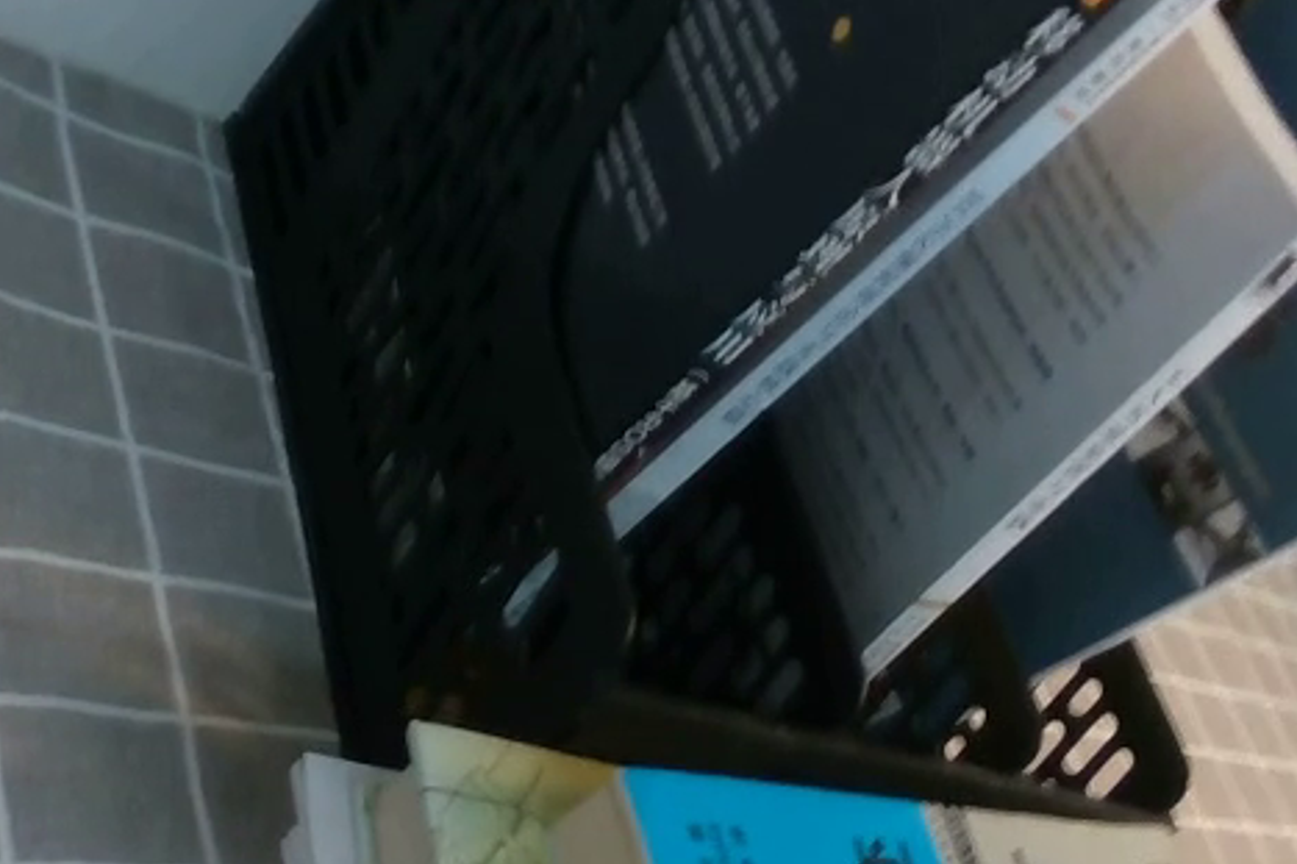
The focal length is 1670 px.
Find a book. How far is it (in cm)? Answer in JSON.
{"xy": [1142, 245], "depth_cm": 37.8}
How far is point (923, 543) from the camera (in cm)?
41.4
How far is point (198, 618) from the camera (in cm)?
41.9
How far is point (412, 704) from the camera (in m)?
0.414
